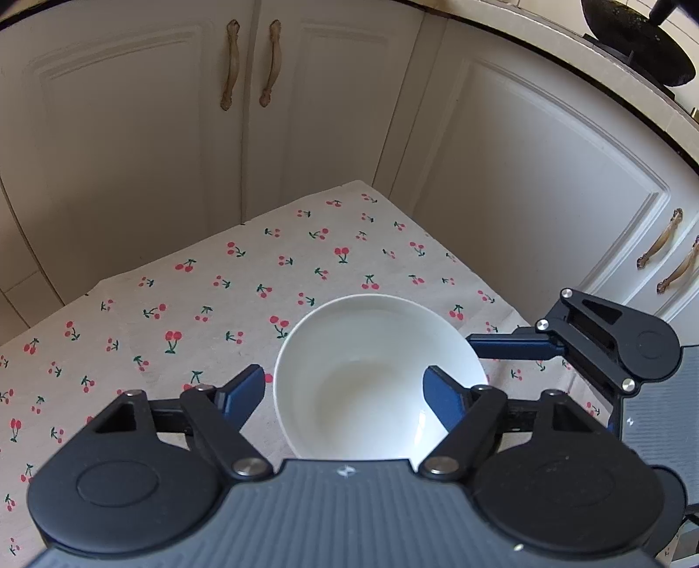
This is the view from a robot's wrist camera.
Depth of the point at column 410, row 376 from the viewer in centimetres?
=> 16.7 cm
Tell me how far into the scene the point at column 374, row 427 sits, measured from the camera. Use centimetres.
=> 15.5 cm
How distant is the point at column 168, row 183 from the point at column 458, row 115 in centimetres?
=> 55.3 cm
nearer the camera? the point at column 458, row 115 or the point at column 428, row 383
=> The point at column 428, row 383
